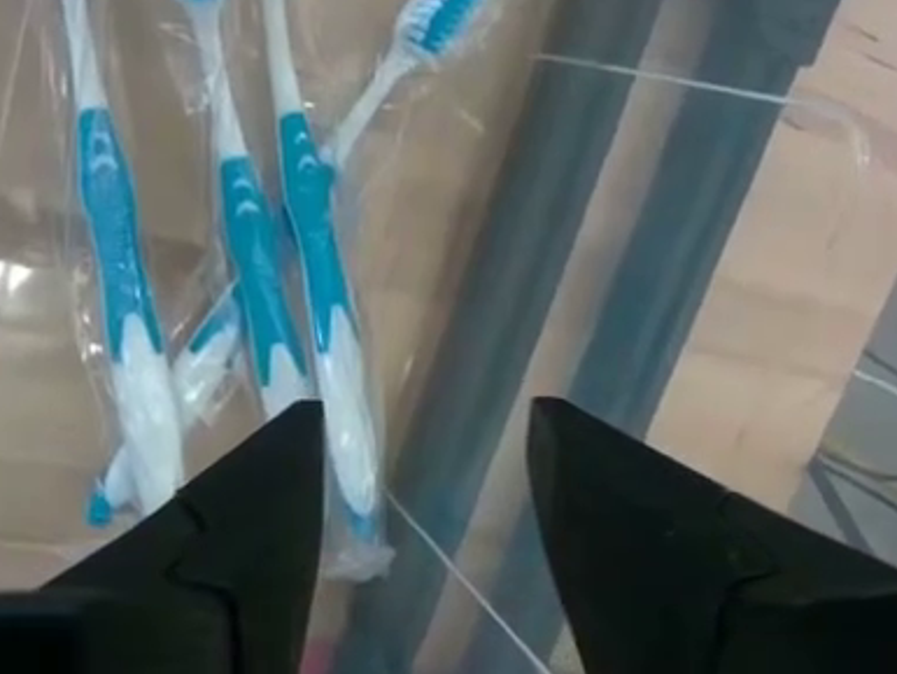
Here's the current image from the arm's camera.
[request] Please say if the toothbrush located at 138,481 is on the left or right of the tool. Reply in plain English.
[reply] Left, judging by the image.
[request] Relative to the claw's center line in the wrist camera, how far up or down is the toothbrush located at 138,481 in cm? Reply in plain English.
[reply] Offset is 6.0 cm down.
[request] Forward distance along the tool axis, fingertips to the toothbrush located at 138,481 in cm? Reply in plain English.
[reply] The toothbrush located at 138,481: 8.0 cm.
